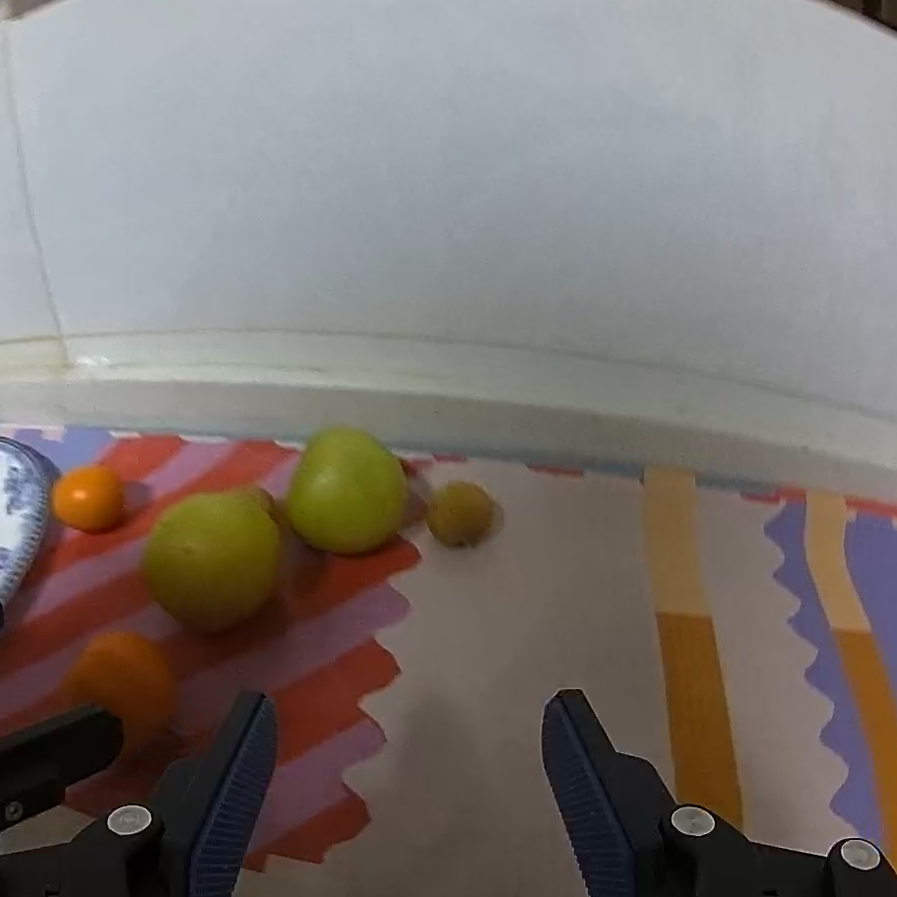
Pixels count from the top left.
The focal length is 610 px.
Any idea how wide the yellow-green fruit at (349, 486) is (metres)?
0.045 metres
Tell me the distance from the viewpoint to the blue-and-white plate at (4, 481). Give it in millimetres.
275 millimetres
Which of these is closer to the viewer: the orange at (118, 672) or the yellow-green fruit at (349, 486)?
the orange
